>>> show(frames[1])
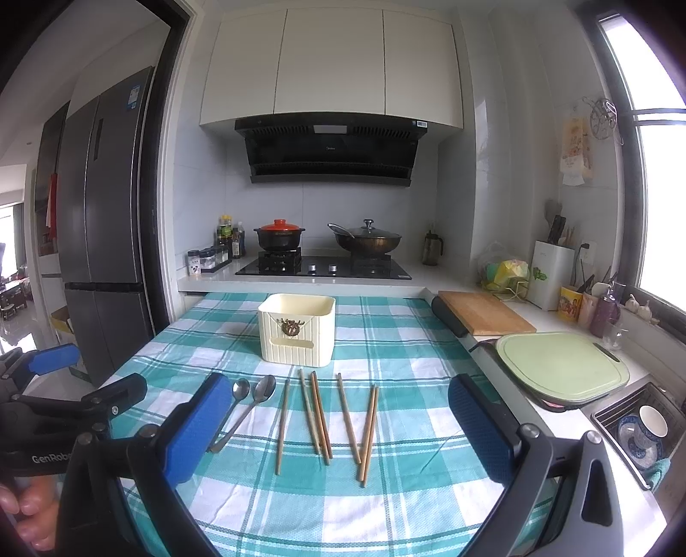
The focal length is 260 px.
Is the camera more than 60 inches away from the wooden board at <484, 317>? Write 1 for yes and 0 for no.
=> 0
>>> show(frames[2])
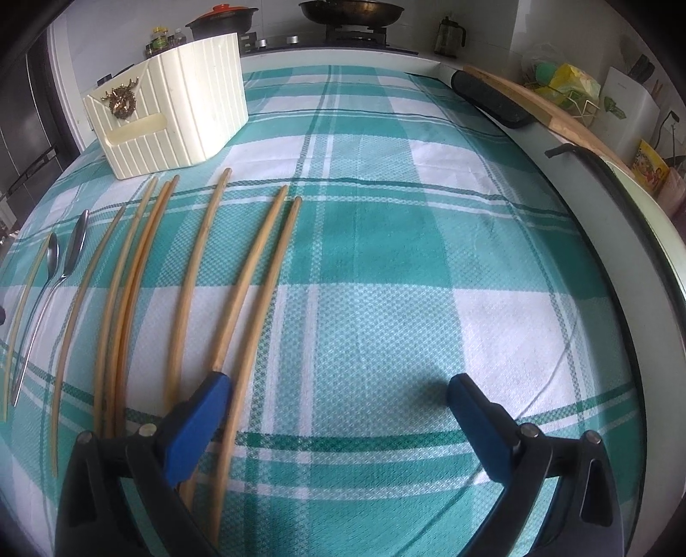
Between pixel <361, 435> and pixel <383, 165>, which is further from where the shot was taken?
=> pixel <383, 165>
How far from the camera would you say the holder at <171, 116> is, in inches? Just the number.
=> 6.1
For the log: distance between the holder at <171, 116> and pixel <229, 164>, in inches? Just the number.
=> 3.0
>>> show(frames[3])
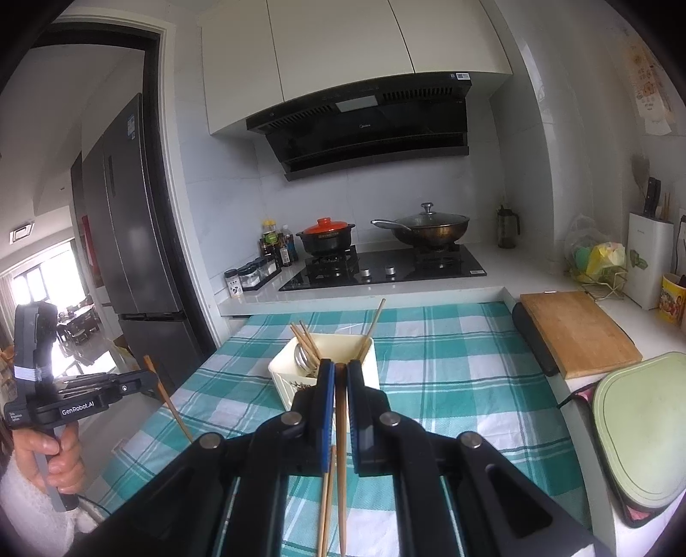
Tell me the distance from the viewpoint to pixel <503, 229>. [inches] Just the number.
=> 39.3
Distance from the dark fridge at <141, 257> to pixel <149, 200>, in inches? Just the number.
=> 11.2
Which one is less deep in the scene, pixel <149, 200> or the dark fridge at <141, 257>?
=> pixel <149, 200>
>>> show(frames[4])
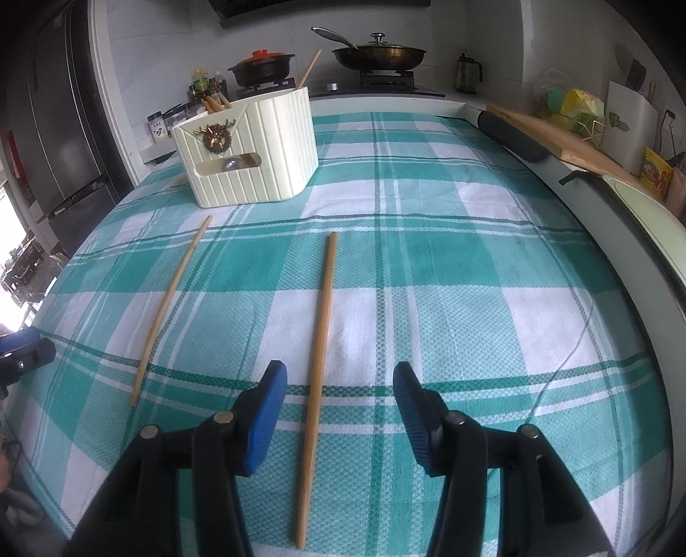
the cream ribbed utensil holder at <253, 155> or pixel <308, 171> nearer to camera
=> cream ribbed utensil holder at <253, 155>
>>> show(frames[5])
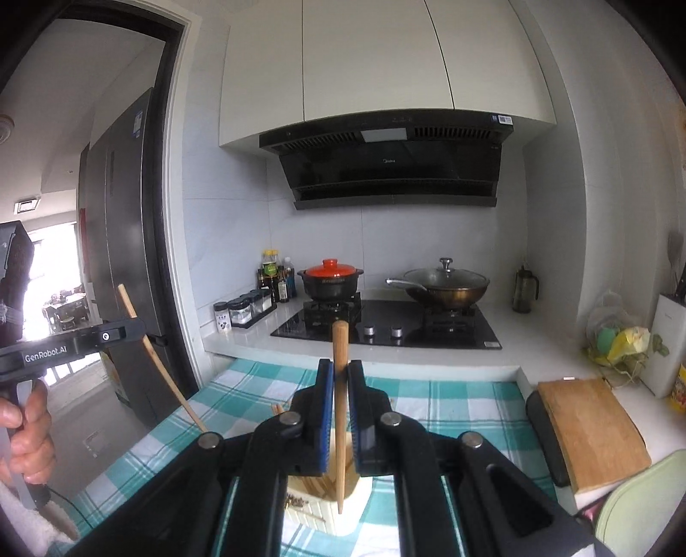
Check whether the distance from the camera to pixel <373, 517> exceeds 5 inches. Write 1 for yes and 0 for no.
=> 1
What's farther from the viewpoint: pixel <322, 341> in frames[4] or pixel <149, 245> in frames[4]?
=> pixel <149, 245> in frames[4]
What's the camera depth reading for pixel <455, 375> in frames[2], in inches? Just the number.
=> 4.0
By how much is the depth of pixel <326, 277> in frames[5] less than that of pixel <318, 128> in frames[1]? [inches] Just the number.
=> 5.5
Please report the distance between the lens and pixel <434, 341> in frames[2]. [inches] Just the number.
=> 4.8
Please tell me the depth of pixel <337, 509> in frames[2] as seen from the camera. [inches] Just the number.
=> 3.2
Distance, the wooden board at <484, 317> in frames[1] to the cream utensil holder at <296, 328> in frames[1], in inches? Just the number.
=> 20.0
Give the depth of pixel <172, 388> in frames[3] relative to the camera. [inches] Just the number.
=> 51.6
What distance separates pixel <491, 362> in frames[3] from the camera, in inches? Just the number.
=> 19.0
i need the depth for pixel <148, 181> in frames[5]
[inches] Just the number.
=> 26.6
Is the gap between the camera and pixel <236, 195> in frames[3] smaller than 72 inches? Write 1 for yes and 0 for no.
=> 1
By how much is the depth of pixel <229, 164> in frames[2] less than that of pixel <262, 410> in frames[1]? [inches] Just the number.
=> 8.8
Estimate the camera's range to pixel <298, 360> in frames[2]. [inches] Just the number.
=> 4.6
